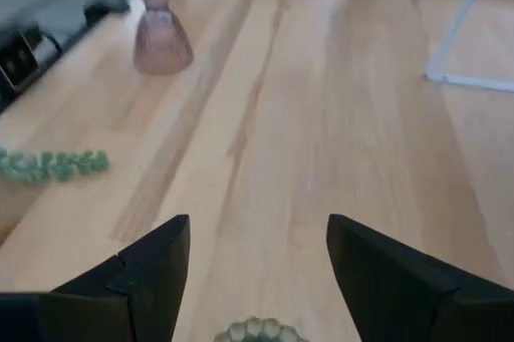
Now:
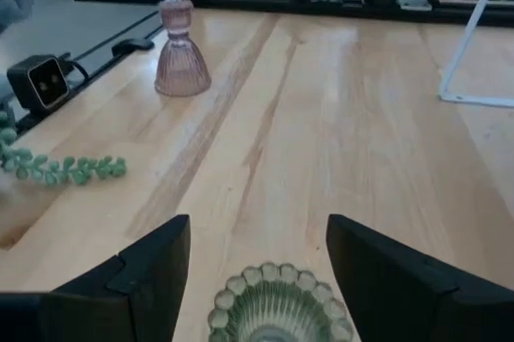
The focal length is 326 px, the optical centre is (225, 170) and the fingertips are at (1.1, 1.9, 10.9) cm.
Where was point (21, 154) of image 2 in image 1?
out of view
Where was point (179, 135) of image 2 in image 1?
[161, 122]
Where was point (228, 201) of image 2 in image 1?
[212, 198]
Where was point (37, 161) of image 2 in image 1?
[13, 159]
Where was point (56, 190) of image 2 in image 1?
[37, 186]
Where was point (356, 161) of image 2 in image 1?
[340, 152]
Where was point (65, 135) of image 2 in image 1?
[40, 123]
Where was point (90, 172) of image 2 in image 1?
[71, 167]
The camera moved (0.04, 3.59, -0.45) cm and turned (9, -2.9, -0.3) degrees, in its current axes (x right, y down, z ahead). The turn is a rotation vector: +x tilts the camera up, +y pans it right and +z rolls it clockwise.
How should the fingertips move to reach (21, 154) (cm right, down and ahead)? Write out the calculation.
Same point in image 1: out of view, so can't triangulate
Depth ≈ 24.0 cm
Right of the camera ≈ -15.2 cm
Down from the camera ≈ -1.2 cm
Offset = (right, down, depth) − fingertips = (-15.2, -1.2, 24.0) − (1.1, 1.9, 10.9) = (-16.3, -3.1, 13.1) cm
Between the fingers? no
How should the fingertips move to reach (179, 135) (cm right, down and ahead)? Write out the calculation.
Same point in image 1: (161, 122)
Lens distortion: small
Corrected for the turn = (161, 122) rotated by (-9, 2.9, 0.3) degrees = (179, 173)
Parallax in y = 173 − 135 = 38 px
Pixels from centre = 173 − 170 = 3 px
Depth = (focal length × move down − pixels from centre × move ahead) ÷ parallax = (326 × 3.59 − 3 × (-0.45)) ÷ 38 = (1170.34 − (-1.35)) ÷ 38 = 1171.69 ÷ 38 = 30.8 cm
Right of the camera = (x − centre x) × depth ÷ focal length = (179 − 225) × 30.8 ÷ 326 = -4.3 cm
Down from the camera = (y − centre y) × depth ÷ focal length = (135 − 170) × 30.8 ÷ 326 = -3.3 cm
Offset = (right, down, depth) − fingertips = (-4.3, -3.3, 30.8) − (1.1, 1.9, 10.9) = (-5.4, -5.2, 19.9) cm
Between the fingers? no
